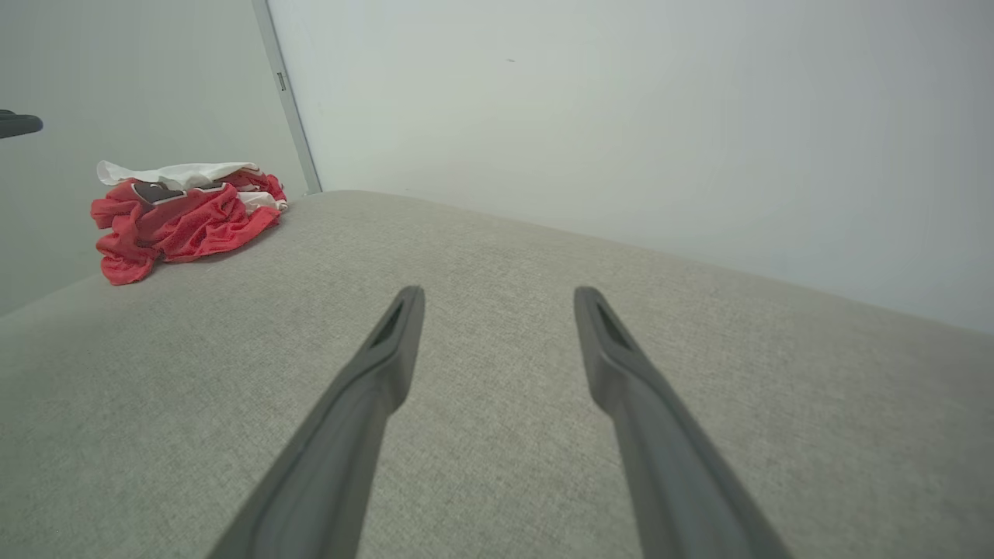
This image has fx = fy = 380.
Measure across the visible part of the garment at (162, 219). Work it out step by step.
Real span: about 20.1 cm
Endpoints: (98, 241), (278, 182)
Apparent span = sqrt((278 - 98)^2 + (241 - 182)^2) = 189 px
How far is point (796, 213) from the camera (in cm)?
40.0
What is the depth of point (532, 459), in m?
0.170
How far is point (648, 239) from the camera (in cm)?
50.8
